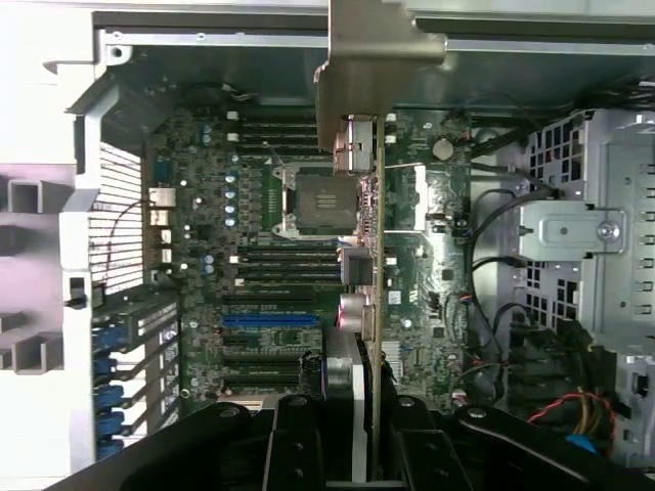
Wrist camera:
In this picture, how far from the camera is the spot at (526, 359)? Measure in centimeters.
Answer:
33.6 cm
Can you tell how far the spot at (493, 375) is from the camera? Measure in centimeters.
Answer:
39.4 cm
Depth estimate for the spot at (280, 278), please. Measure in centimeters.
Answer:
39.4 cm
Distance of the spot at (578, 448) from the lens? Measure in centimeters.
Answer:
8.6 cm
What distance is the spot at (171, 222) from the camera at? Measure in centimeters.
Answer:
37.4 cm
